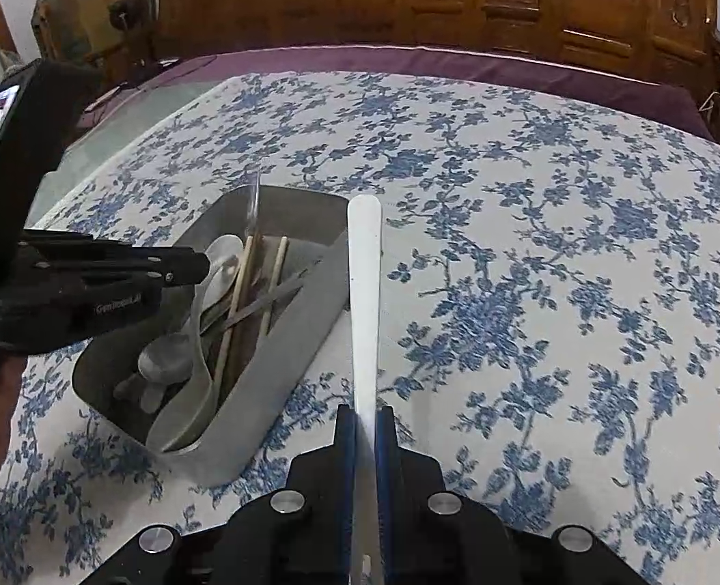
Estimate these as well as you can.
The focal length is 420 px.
<question>what is distance between the blue floral cloth seen at 606,300 and the spot at pixel 530,418
Answer in a sentence.</question>
<answer>The vector from the blue floral cloth seen at 606,300 to the spot at pixel 530,418 has a length of 11.6 cm.</answer>
<question>is the camera less than 43 cm away from the blue floral cloth seen at 606,300
Reply YES or NO.</question>
<answer>YES</answer>
<question>Is the white plastic fork seen at 365,293 in front of the tray seen at 292,334, as seen from the camera? Reply YES or NO.</question>
<answer>YES</answer>
<question>What is the distance between the camera and the spot at pixel 499,315? Answer in a sentence.</question>
<answer>In camera coordinates, the spot at pixel 499,315 has a depth of 27.5 cm.</answer>
<question>Along the viewing direction, how far away is the spot at pixel 196,169? Answer in a sentence.</question>
<answer>The camera sees the spot at pixel 196,169 at a depth of 48.3 cm.</answer>
<question>Compute the depth of the spot at pixel 76,514 in camera coordinates. Answer in a sentence.</question>
<answer>Relative to the camera, the spot at pixel 76,514 sits at a depth of 20.5 cm.</answer>
<question>the spot at pixel 414,183 further from lens than the spot at pixel 530,418
Reply YES or NO.</question>
<answer>YES</answer>
<question>quick q: the spot at pixel 369,164 farther from cam than the spot at pixel 408,401? Reply YES or NO.</question>
<answer>YES</answer>
